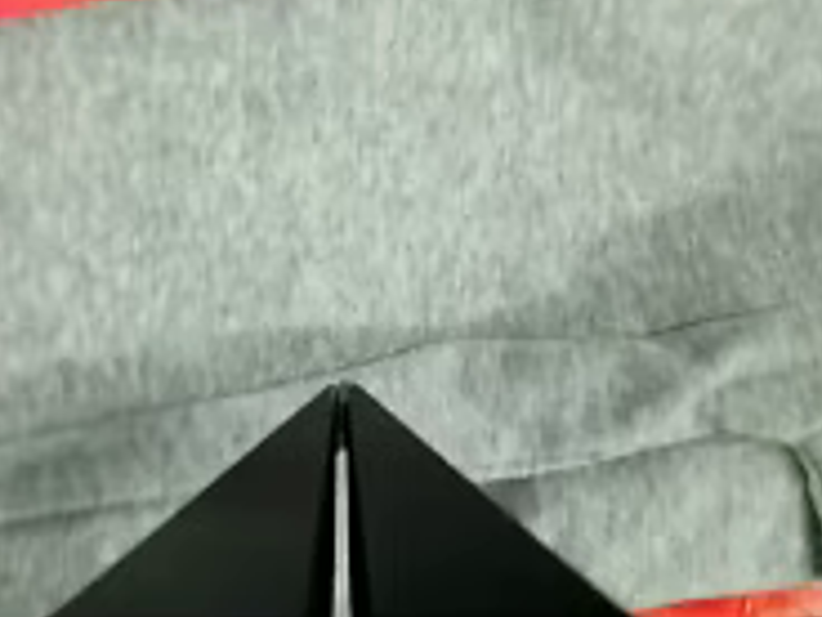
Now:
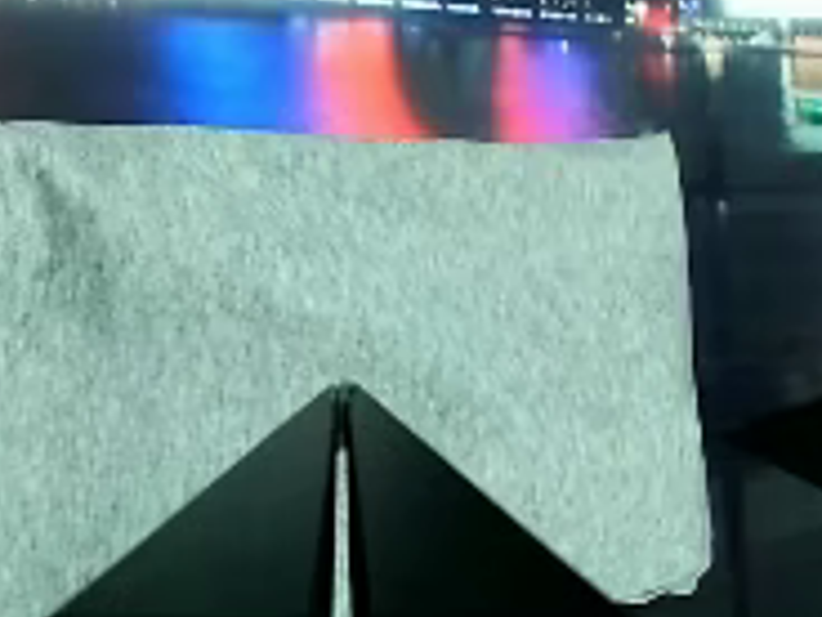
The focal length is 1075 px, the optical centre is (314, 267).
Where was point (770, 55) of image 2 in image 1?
out of view
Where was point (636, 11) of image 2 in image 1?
out of view
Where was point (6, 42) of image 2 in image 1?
out of view
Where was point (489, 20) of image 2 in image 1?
out of view
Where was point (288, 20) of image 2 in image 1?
out of view
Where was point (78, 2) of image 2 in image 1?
out of view
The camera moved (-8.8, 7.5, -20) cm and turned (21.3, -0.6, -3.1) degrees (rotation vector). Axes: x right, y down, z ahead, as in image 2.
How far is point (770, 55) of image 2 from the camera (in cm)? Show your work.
In image 1: out of view, so can't triangulate
Depth ≈ 47.3 cm
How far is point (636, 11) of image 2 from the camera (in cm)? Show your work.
In image 1: out of view, so can't triangulate
Depth ≈ 44.5 cm
